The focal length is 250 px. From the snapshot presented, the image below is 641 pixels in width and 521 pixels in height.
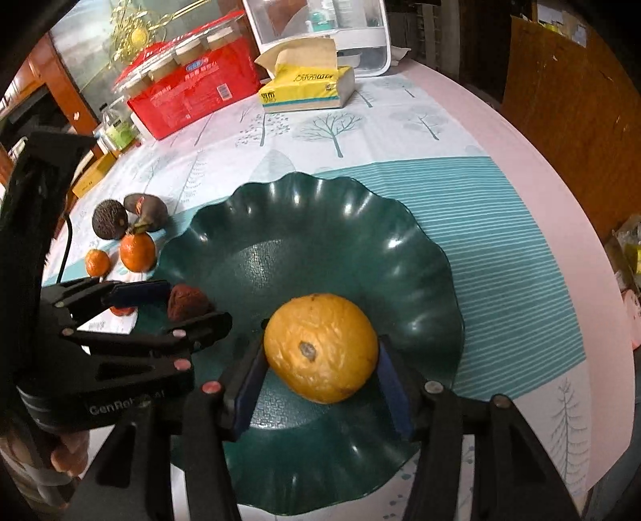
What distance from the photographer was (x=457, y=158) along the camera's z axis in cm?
21.0

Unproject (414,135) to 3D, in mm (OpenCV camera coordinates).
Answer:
(108, -164, 239)

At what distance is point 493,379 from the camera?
11.7cm

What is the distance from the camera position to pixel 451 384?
0.342 feet

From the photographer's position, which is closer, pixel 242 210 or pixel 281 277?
pixel 281 277

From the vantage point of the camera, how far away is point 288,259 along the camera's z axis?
7.05 inches

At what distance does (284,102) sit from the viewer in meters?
0.31

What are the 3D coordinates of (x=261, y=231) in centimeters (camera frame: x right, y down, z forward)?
(-5.0, -3.6, 19.5)

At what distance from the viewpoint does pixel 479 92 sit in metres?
1.64

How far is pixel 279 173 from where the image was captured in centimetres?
24.3

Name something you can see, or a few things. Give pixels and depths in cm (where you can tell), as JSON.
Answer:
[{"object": "shrivelled red-brown fruit", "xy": [185, 301], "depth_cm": 15.1}, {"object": "white container", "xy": [321, 36]}, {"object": "yellow-orange citrus", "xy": [321, 346], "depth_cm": 9.6}, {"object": "dark green wavy bowl", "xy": [321, 208], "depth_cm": 18.3}]

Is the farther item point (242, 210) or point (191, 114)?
point (191, 114)

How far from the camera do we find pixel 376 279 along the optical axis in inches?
6.10

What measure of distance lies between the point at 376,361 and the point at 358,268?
2.87 inches

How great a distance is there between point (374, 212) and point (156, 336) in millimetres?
155

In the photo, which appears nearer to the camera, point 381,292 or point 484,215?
point 381,292

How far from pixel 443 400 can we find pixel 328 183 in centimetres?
16.5

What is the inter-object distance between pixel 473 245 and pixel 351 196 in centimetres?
10.2
